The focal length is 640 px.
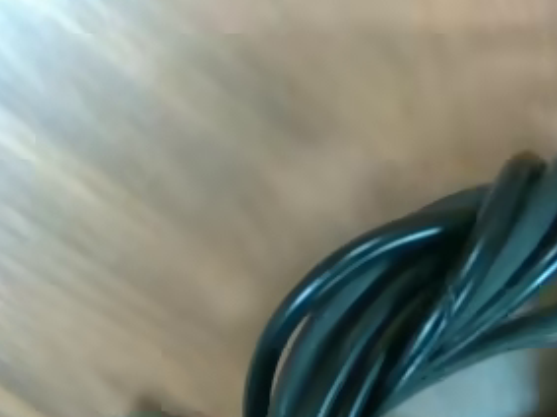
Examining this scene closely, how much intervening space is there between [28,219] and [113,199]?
14 millimetres

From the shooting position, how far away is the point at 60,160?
0.100m

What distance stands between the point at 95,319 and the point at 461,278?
0.059 m

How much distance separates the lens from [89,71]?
0.099m

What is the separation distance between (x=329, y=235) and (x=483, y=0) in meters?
0.044

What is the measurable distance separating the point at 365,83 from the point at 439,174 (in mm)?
19

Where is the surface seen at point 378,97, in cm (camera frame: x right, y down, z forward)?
(1.6, -1.8, 10.3)

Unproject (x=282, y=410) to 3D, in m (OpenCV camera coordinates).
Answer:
(0.001, 0.028, 0.087)

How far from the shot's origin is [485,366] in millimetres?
112

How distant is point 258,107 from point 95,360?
1.96 inches

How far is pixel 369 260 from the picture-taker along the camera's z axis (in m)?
0.094

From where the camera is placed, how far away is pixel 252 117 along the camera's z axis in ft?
0.335

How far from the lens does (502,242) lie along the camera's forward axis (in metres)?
0.091

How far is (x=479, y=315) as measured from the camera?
9.1 centimetres

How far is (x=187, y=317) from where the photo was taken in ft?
0.347

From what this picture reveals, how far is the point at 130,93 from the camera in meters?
0.100

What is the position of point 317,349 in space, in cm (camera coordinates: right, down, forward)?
(0.6, 2.0, 9.0)

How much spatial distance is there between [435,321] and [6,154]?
2.73 inches
